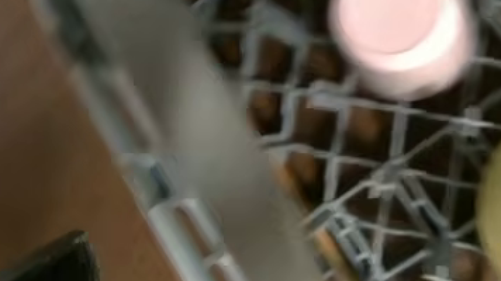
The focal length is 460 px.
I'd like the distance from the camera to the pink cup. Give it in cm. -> 20.7 centimeters
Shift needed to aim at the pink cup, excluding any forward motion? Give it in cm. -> Right by 4.1 centimeters; up by 1.2 centimeters
